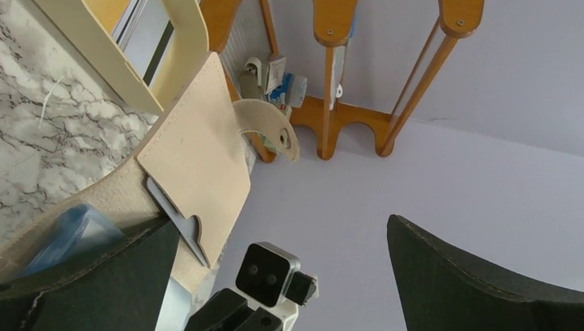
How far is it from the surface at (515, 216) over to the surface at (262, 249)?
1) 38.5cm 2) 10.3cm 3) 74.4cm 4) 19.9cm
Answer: 3) 74.4cm
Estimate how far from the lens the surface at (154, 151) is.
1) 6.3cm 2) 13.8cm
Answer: 2) 13.8cm
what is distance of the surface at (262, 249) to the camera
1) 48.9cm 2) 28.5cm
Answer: 2) 28.5cm
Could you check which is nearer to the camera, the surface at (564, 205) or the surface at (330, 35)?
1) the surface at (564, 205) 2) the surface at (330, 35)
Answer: 2) the surface at (330, 35)
